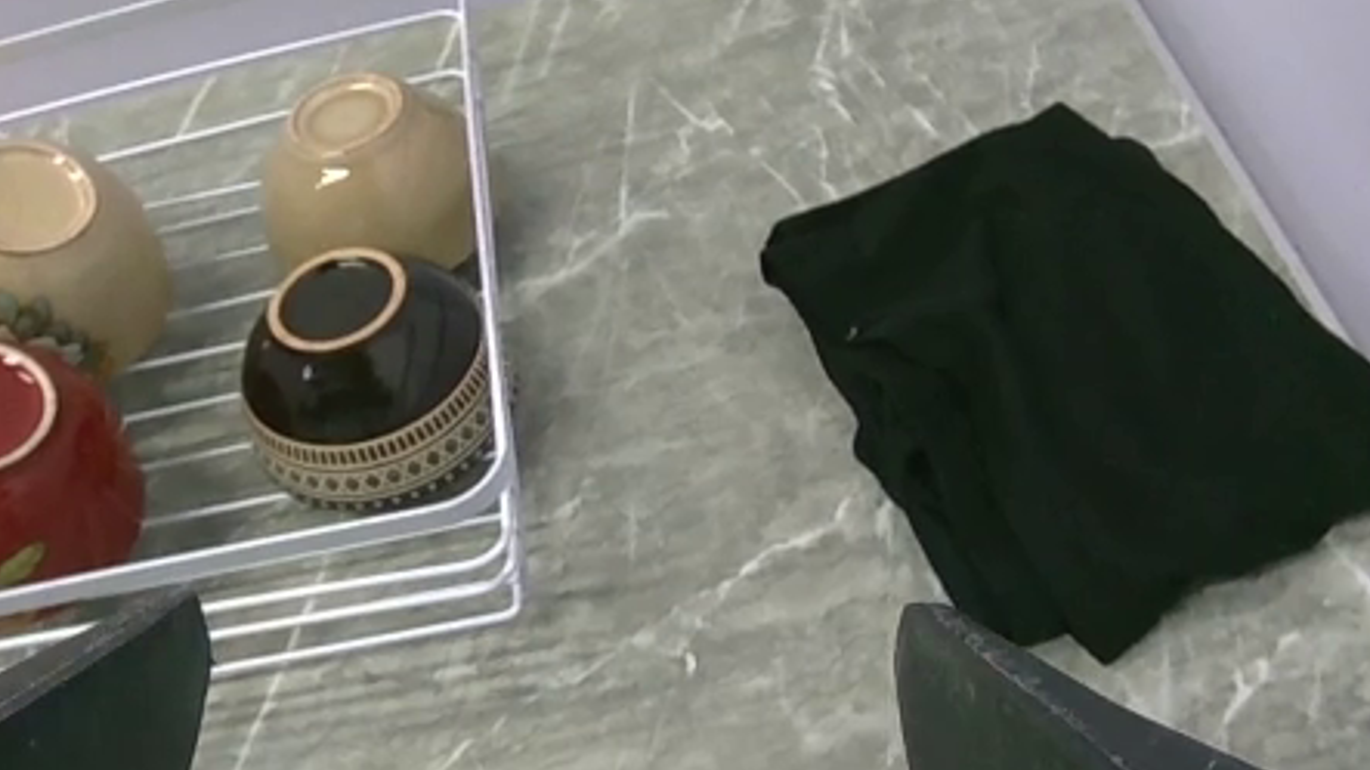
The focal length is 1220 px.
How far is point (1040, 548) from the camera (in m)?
0.401
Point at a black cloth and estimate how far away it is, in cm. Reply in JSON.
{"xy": [1105, 378], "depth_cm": 42.9}
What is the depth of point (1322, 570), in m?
0.406
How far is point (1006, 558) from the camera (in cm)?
40.8
